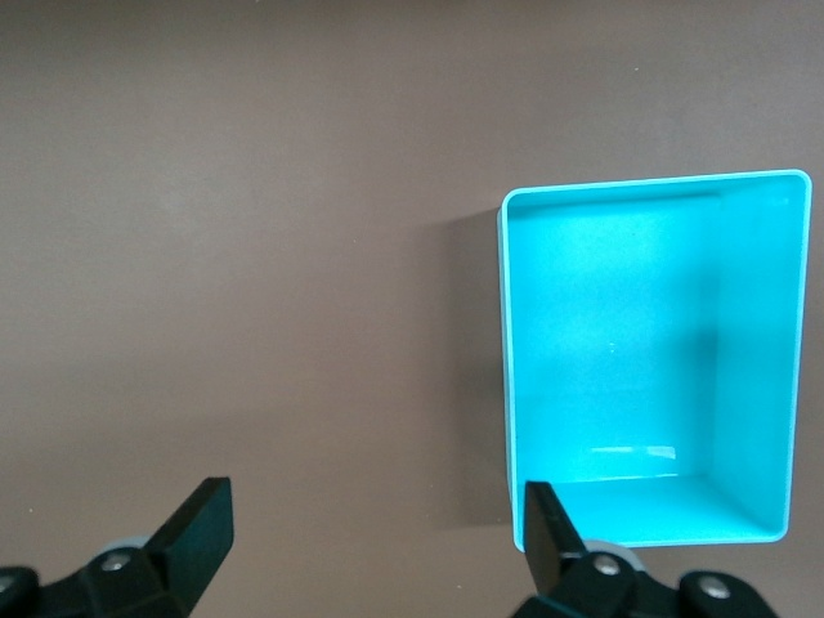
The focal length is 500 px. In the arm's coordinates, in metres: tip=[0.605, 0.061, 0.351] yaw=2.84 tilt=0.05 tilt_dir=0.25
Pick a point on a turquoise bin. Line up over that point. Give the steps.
Turquoise bin: pixel (653, 292)
Going straight down, the gripper lands at: (416, 320)
Error right in the image ≈ 0.239 m
Error up in the image ≈ 0.026 m
Image right, in the arm's axes = (cos(yaw), sin(yaw)) = (cos(2.84), sin(2.84)) = (-0.955, 0.297)
Image up, in the arm's axes = (-sin(yaw), cos(yaw)) = (-0.297, -0.955)
Move = error right × image right + error up × image up = 0.239 × (-0.955, 0.297) + 0.026 × (-0.297, -0.955) = (-0.236, 0.046) m
Goal = tip + move = (0.605, 0.061) + (-0.236, 0.046) = (0.369, 0.107) m
Distance to move = √((-0.236)² + 0.046²) = 0.240 m
Lined up to begin with (within 0.02 m)? 0.240 ≥ 0.02, so no
